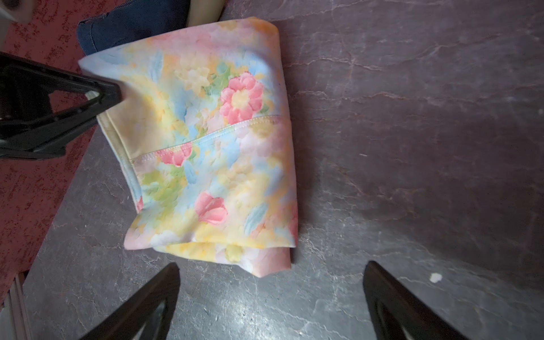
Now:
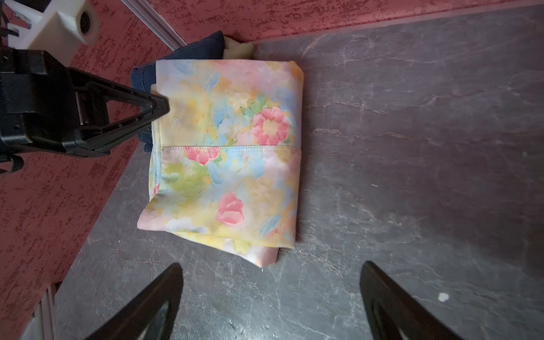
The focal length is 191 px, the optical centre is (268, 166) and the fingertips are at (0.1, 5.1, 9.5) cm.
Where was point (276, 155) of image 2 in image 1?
[252, 131]
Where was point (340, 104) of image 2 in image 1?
[326, 61]
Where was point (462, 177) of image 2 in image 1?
[464, 142]
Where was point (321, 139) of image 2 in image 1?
[304, 103]
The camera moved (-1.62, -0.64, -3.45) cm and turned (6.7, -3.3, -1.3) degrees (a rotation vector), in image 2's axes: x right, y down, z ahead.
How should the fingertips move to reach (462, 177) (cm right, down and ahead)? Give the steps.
In image 1: (464, 142)
Lens distortion: small
Corrected for the turn = (464, 142) rotated by (-6.7, 3.3, 1.3) degrees = (487, 168)
Disparity in x = 487 - 462 = 25 px
Pixels from centre = 487 - 268 = 219 px
Depth = (focal length * move right - pixels from centre * move ahead) / disparity = (191 * (-1.62) - 219 * (-3.45)) / 25 = (-309.42 - (-755.55)) / 25 = 446.13 / 25 = 17.8 cm
Right of the camera = (x - centre x) * depth / focal length = (462 - 268) * 17.8 / 191 = 18.1 cm
Down from the camera = (y - centre y) * depth / focal length = (177 - 166) * 17.8 / 191 = 1.0 cm
Offset = (right, down, depth) - fingertips = (18.1, 1.0, 17.8) - (0.1, 5.1, 9.5) = (18.0, -4.1, 8.3) cm
Between the fingers? no
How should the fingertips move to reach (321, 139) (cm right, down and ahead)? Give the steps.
In image 1: (304, 103)
Lens distortion: small, but non-square pixels can throw off triangulation
Estimated depth ~ 25.7 cm
Right of the camera ~ 7.2 cm
Down from the camera ~ -3.4 cm
Offset = (right, down, depth) - fingertips = (7.2, -3.4, 25.7) - (0.1, 5.1, 9.5) = (7.1, -8.5, 16.2) cm
Between the fingers? no
